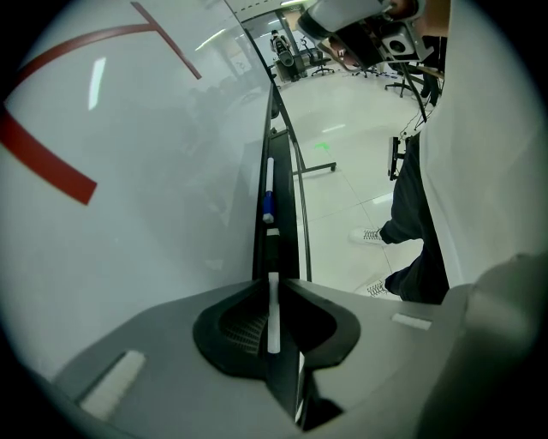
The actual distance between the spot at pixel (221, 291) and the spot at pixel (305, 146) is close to 156 cm.
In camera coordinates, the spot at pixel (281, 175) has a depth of 18 cm.
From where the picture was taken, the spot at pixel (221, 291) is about 8 cm away.
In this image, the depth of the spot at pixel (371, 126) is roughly 112 cm.
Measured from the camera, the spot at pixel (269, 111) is 30 cm away.
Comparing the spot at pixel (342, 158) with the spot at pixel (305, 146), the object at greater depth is the spot at pixel (305, 146).
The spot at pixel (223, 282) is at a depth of 9 cm.
